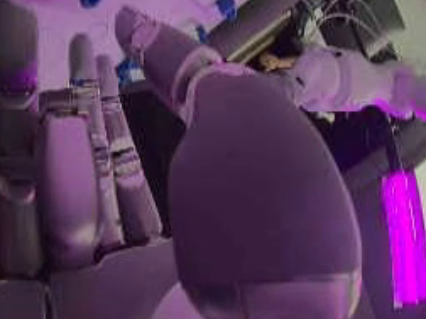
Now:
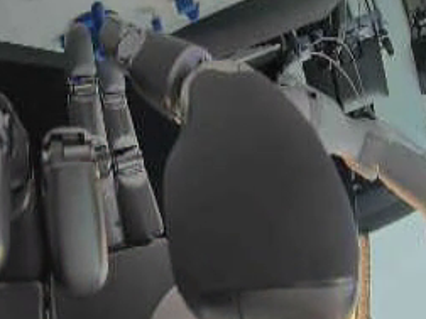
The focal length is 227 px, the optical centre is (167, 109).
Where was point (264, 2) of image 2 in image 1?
out of view
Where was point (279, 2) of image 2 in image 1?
out of view
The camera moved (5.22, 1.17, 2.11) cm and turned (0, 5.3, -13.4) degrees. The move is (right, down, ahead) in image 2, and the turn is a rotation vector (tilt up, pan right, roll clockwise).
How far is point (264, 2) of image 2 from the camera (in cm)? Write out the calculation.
Same point in image 1: out of view, so can't triangulate
Depth ≈ 37.9 cm
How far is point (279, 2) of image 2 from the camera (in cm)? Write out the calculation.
Same point in image 1: out of view, so can't triangulate
Depth ≈ 39.7 cm
